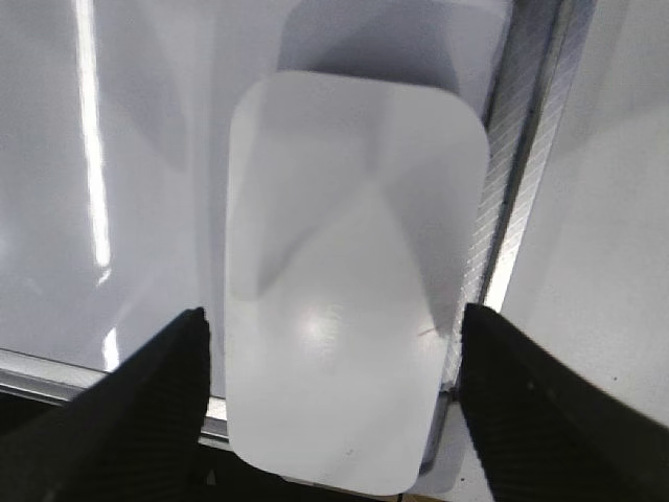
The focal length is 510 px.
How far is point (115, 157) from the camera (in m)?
0.166
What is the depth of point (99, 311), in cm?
19.4
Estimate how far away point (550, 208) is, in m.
0.156
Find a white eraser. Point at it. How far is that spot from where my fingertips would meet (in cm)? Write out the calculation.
Where the fingertips would meet: at (331, 339), depth ≈ 12.1 cm
White eraser: at (355, 261), depth ≈ 12.9 cm
Ahead = object depth − fingertip depth = 12.9 − 12.1 = 0.8 cm
Right of the fingertips ≈ 0.6 cm
Down from the fingertips ≈ -1.8 cm
Distance = √(ahead² + right² + down²) = √(0.8² + 0.6² + (-1.8)²) = 2.1 cm
